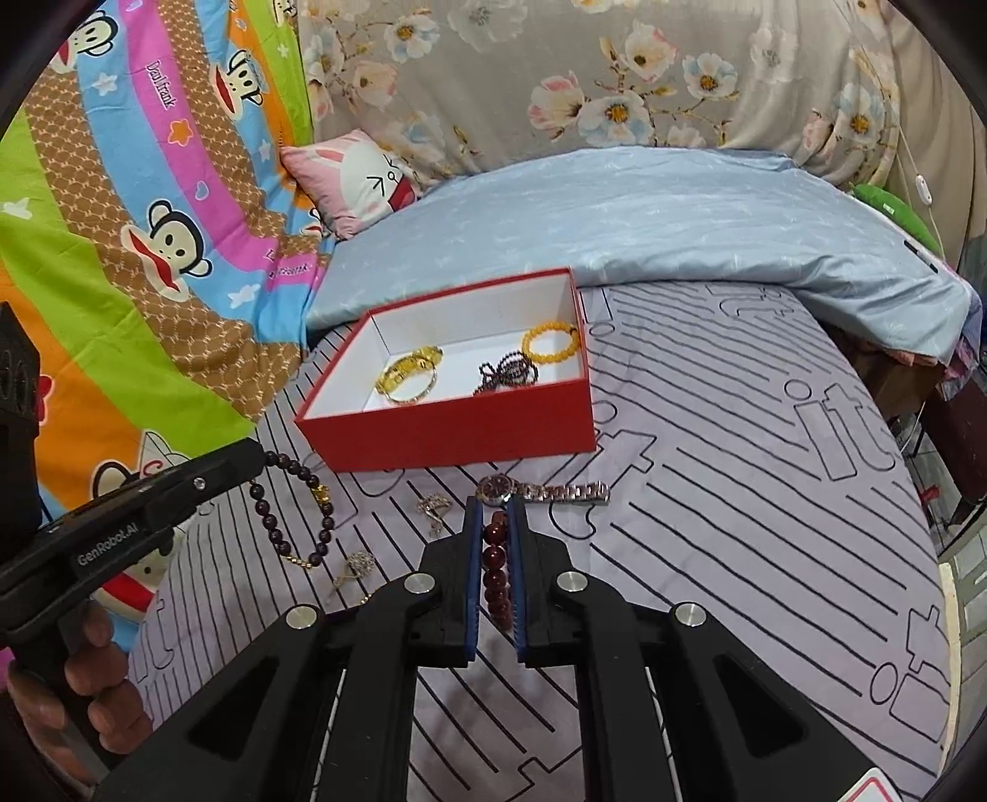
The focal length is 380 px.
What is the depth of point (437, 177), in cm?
107.5
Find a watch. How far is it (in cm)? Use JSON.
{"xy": [495, 488], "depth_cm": 25.9}
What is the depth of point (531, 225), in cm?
57.5
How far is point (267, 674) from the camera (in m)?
0.05
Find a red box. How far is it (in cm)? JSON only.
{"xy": [478, 324], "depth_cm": 40.7}
